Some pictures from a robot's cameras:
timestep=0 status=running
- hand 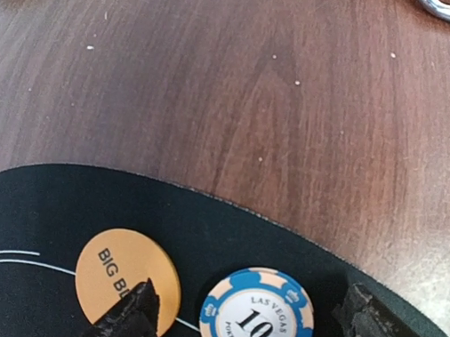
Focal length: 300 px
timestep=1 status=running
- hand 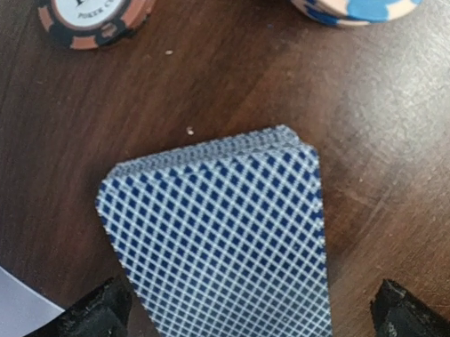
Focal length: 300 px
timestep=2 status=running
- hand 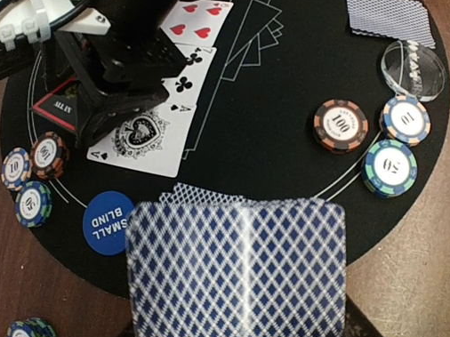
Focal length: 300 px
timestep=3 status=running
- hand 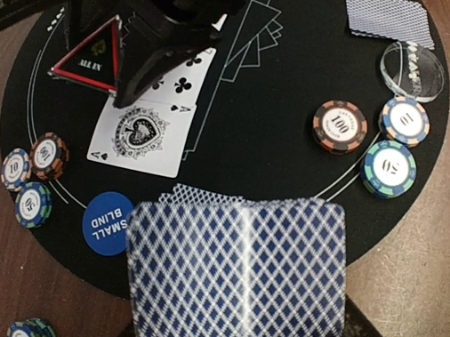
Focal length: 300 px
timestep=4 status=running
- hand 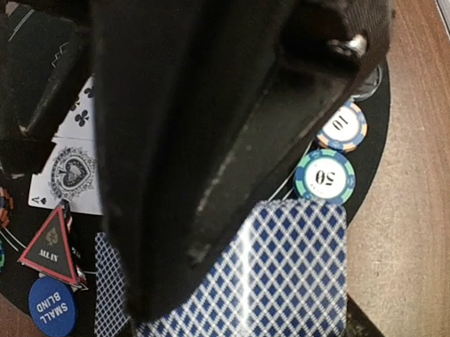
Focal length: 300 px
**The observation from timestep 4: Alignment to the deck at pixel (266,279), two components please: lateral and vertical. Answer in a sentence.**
The offset is 0.003 meters right and 0.034 meters up.

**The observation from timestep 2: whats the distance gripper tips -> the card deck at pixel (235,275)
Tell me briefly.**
0.038 meters, roughly.

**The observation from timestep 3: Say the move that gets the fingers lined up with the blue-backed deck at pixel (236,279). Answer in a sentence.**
Translate 0.003 meters left and 0.034 meters up.

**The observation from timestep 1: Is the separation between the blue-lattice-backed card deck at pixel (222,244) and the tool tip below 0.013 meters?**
No.

